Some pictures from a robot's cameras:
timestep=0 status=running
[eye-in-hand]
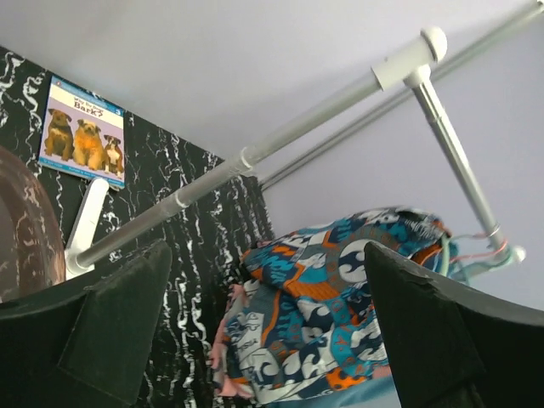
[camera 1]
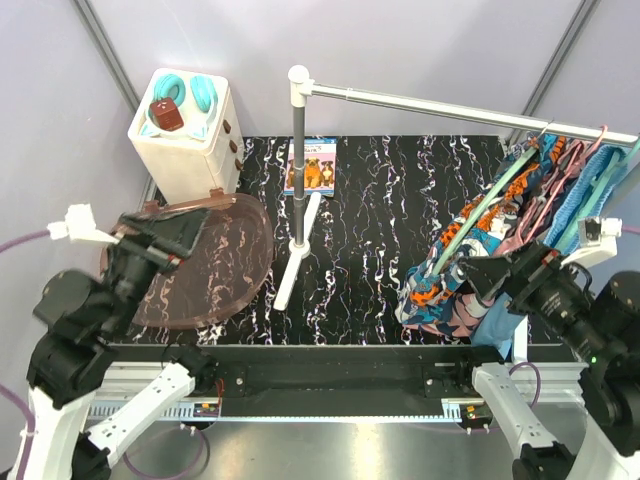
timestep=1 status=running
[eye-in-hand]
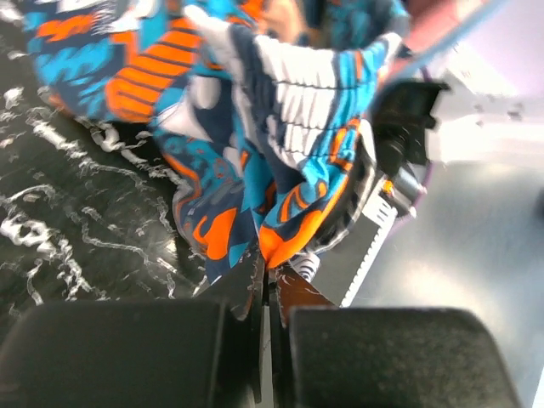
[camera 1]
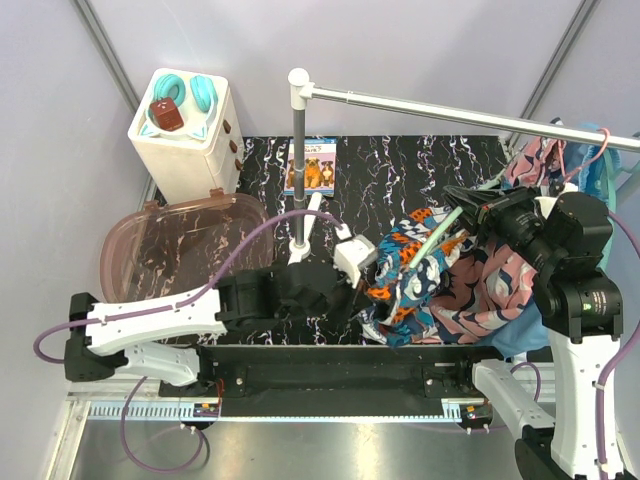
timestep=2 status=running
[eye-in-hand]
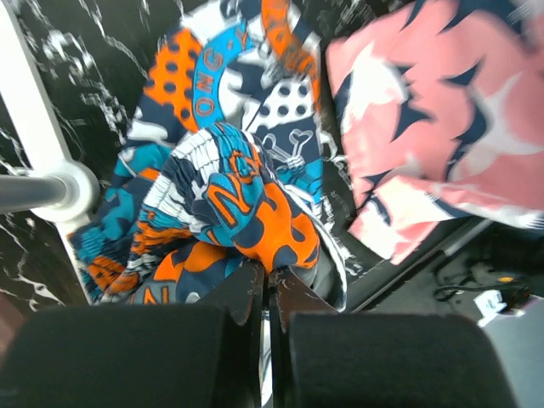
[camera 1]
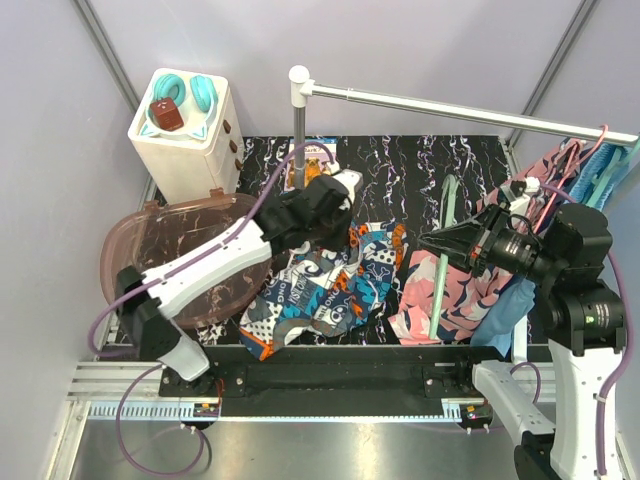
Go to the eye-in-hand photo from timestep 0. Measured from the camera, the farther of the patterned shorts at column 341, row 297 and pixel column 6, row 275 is the patterned shorts at column 341, row 297.
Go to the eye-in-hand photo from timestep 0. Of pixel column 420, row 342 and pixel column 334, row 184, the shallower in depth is pixel column 420, row 342.
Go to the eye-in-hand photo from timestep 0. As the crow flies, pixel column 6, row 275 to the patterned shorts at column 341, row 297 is 50.5 cm.
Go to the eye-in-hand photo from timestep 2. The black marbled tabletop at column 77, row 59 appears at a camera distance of 31.7 cm.
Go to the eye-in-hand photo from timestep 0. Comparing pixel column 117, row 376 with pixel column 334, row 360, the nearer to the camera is pixel column 117, row 376.
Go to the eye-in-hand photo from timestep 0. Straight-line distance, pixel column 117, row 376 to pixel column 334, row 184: 103.5 cm.
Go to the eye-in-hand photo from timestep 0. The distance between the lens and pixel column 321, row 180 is 112.2 cm.
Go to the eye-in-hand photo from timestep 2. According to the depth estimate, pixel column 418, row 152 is 39.9 cm from the camera.
